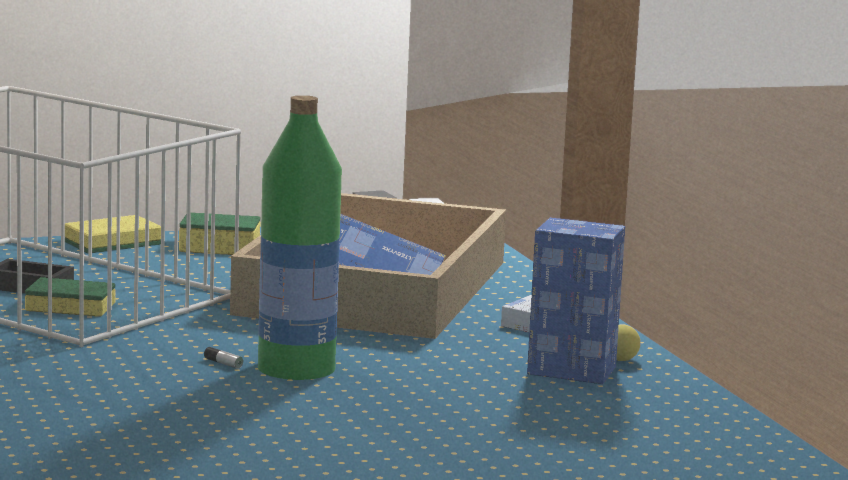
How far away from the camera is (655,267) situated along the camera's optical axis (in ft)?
17.950

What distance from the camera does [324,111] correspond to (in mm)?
3354

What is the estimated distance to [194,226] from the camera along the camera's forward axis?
2.862 meters

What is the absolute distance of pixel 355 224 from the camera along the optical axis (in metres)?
2.636

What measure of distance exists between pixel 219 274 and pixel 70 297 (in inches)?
10.50

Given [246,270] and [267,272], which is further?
[246,270]

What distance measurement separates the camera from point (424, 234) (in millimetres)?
2897

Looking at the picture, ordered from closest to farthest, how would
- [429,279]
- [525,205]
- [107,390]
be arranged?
[107,390] → [429,279] → [525,205]

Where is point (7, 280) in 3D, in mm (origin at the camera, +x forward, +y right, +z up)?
(2649, -521, -51)

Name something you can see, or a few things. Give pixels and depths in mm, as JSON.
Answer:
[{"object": "battery", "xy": [223, 357], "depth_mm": 2393}]

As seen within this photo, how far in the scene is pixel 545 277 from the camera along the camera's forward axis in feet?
7.809

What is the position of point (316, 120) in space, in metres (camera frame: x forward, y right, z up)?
(2.325, -0.118, 0.131)

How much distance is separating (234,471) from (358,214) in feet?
2.906

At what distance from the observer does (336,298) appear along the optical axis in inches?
93.37

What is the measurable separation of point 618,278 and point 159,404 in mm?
541

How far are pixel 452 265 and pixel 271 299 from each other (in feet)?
1.031

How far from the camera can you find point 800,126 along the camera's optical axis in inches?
292.96

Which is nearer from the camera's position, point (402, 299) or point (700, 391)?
point (700, 391)
